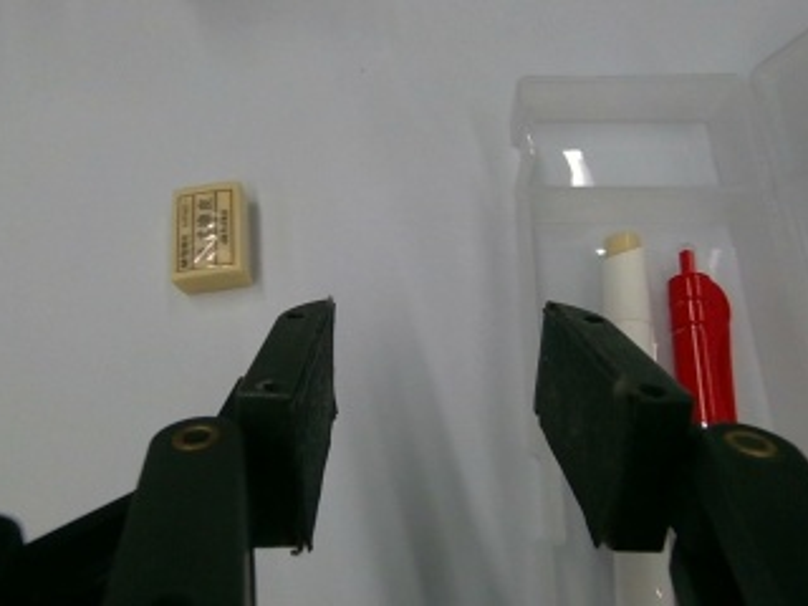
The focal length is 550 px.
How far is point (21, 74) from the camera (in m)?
0.22
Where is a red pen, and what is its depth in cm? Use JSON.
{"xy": [698, 334], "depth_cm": 15.3}
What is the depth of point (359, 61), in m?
0.21
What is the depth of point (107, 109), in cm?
20.9
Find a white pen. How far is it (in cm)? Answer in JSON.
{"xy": [627, 286], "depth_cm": 15.7}
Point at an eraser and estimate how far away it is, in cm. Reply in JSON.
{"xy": [213, 236], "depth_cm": 17.1}
